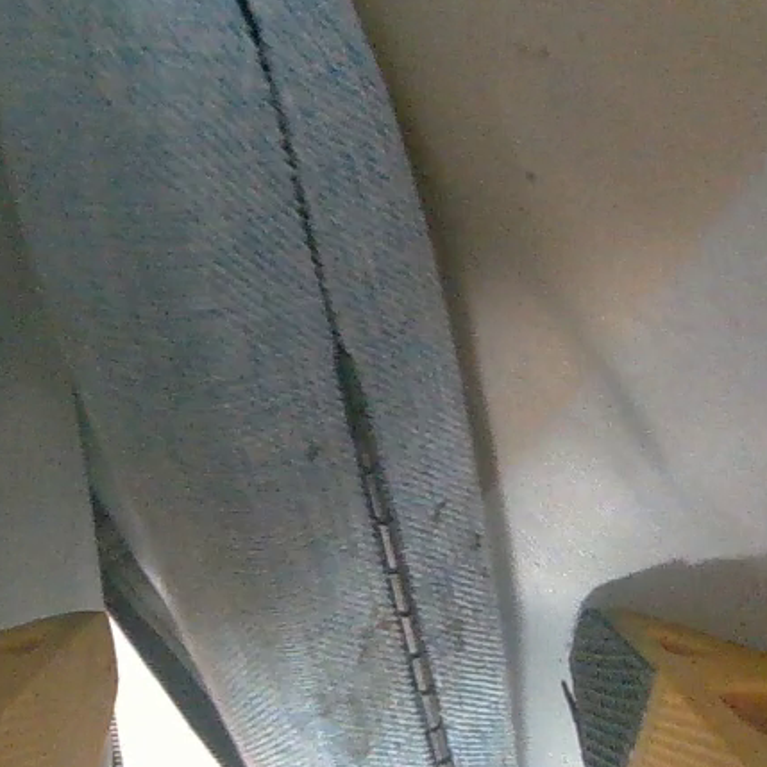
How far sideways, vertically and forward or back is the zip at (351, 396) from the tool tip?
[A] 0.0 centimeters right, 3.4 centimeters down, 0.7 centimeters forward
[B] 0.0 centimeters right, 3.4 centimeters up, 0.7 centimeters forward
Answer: B
